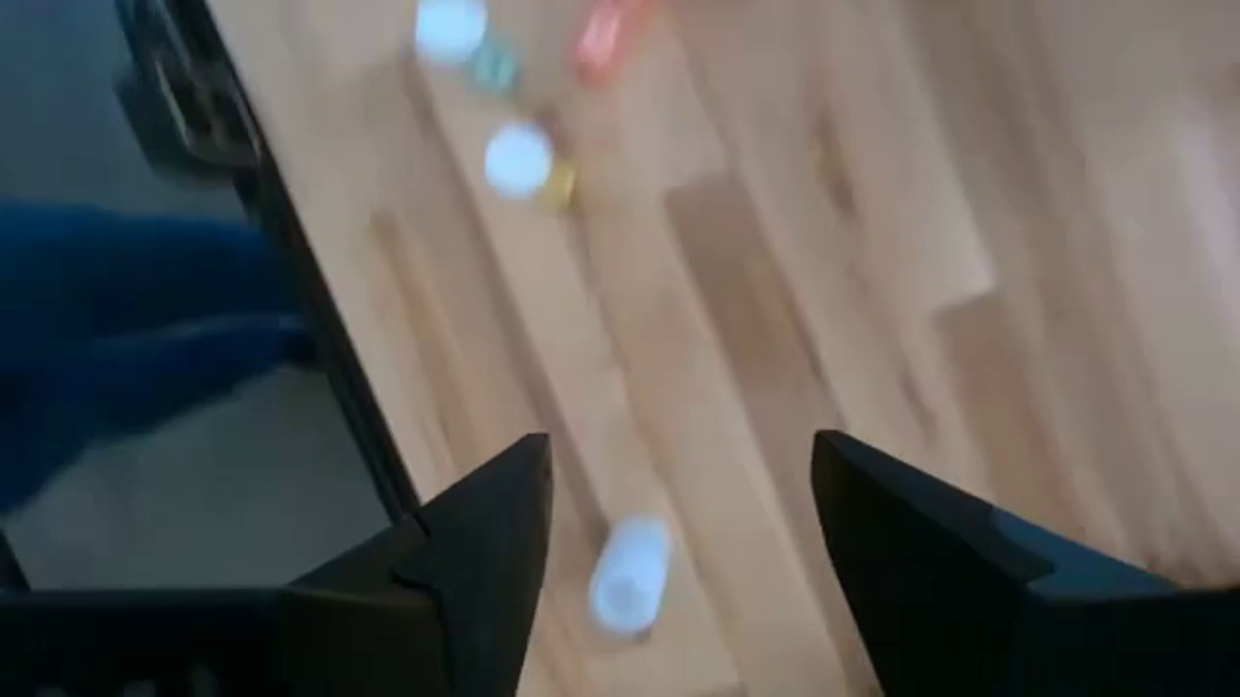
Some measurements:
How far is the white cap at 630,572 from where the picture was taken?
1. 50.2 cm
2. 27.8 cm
2.
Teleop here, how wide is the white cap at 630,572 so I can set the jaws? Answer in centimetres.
3.1 cm.
